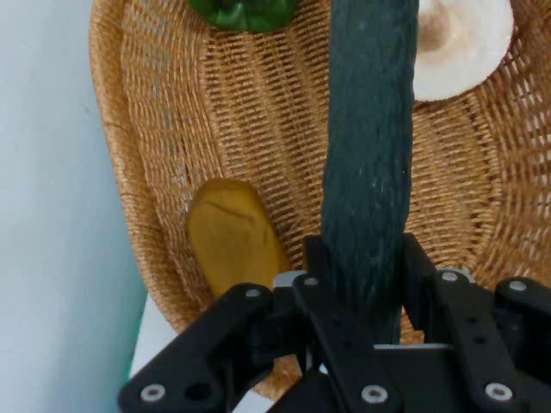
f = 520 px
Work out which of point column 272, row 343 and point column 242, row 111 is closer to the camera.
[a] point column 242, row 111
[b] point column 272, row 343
b
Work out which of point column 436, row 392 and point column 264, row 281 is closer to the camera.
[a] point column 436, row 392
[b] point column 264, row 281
a
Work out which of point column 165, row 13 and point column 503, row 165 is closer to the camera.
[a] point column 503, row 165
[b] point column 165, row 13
a
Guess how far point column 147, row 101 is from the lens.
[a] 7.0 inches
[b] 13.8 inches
b
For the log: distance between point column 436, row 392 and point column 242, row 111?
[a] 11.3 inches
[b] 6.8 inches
a
